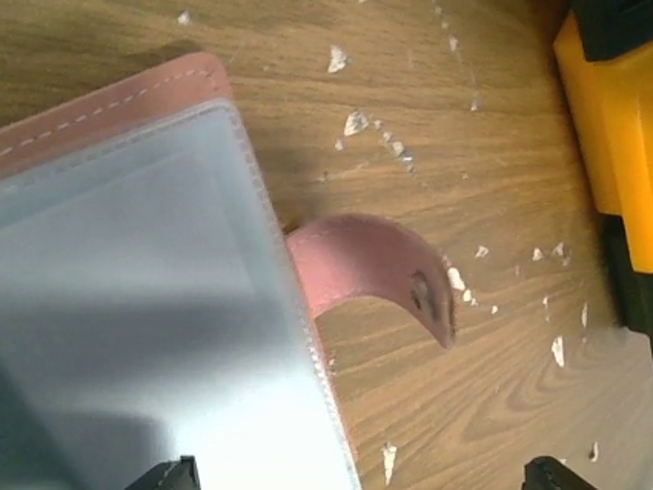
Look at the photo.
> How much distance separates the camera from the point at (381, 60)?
5.9 inches or so.
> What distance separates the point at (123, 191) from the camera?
Maybe 3.7 inches.
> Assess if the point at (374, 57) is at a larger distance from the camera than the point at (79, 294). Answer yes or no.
Yes
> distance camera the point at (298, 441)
The camera is 4.9 inches from the point at (298, 441).
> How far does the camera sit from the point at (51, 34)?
It's 3.6 inches away.
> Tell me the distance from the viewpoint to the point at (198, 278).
Roughly 4.1 inches.
